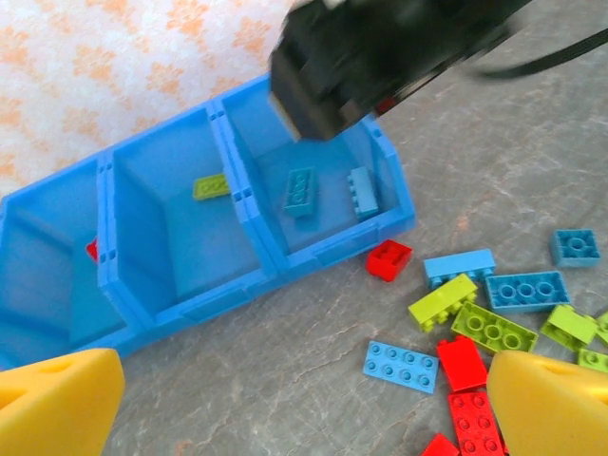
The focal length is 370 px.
**Am I right that the single red brick @ (388,258) is wider than 18 mm?
A) Yes
B) No**
A) Yes

**How wide should I open the fingers to get around the flat blue brick @ (404,366)?
A) 32 mm
B) 76 mm
C) 21 mm
D) 49 mm**
A) 32 mm

**Where along the depth axis is the flat blue brick @ (404,366), counting from the camera?
A) 341 mm
B) 132 mm
C) 212 mm**
A) 341 mm

**how big is the flat blue brick @ (404,366) lengthwise
A) 98 mm
B) 64 mm**
B) 64 mm

**how far away is the single red brick @ (388,258) from the camera in this shot
A) 214 mm
B) 1344 mm
C) 729 mm
D) 395 mm**
D) 395 mm

**What's the distance to the lime brick @ (211,186) from the camera position?
A) 280 mm
B) 530 mm**
B) 530 mm

